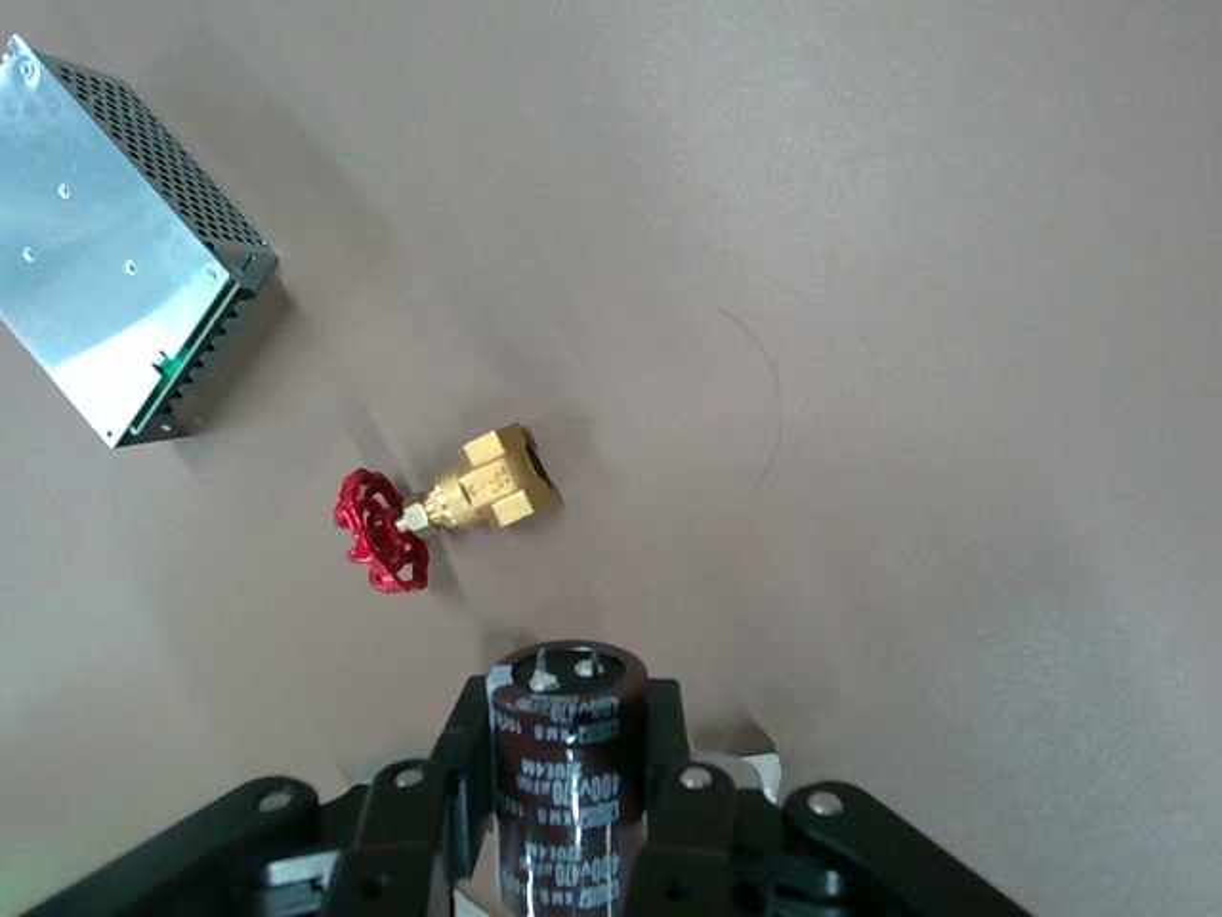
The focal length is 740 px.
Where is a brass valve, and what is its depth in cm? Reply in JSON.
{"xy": [449, 512], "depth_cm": 27.7}
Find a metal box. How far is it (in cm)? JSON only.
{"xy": [126, 249], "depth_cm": 28.2}
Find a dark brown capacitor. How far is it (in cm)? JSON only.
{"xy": [564, 803], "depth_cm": 12.9}
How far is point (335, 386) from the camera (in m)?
0.31
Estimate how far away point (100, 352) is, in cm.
29.5
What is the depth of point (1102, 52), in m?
0.22
